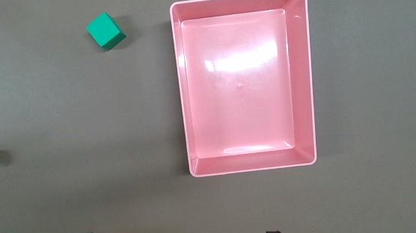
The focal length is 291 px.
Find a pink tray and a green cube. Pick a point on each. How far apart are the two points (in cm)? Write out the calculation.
Pink tray: pixel (303, 77), depth ≈ 55.3 cm
Green cube: pixel (104, 30), depth ≈ 56.4 cm
Offset across the image ≈ 39.5 cm
Depth offset = 56.4 − 55.3 = 1.1 cm
Distance = √(offset across the image² + depth offset²) = √(39.5² + 1.1²) = 39.5 cm
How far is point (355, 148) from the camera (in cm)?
64.0
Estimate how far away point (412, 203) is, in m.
0.66
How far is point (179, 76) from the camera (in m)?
0.54
